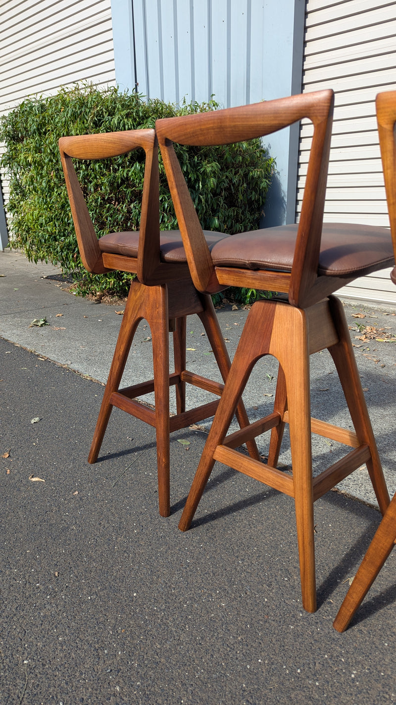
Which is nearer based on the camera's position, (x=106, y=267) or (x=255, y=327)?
(x=255, y=327)

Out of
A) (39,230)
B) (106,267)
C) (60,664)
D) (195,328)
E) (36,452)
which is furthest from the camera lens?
(39,230)

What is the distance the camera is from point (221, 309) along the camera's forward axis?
529 cm

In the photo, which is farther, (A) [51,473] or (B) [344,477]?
(A) [51,473]

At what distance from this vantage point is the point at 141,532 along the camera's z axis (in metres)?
1.91

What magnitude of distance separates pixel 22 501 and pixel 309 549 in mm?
1272

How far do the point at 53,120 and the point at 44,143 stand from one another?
0.97 ft

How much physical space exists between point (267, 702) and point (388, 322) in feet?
12.7

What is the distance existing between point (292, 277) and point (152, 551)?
1.13 metres

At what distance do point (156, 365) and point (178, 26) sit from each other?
539 cm

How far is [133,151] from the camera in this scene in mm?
4789

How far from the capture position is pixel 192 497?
72.4 inches

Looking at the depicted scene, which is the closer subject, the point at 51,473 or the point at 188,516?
the point at 188,516

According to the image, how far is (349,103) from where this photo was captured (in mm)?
4691

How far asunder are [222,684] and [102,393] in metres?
2.08

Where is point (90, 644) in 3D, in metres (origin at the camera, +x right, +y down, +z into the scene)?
(-0.31, 0.85, 1.44)

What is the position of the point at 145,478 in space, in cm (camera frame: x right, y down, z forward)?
(-24, 58, 228)

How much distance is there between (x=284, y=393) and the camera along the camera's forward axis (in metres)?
2.06

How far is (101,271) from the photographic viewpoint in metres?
2.12

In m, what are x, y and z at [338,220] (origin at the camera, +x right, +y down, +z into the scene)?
(1.47, -1.38, 5.12)

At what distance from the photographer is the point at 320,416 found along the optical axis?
2.80 metres

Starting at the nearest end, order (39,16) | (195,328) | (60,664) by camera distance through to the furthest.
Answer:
(60,664) → (195,328) → (39,16)

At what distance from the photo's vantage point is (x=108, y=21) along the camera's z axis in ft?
21.9
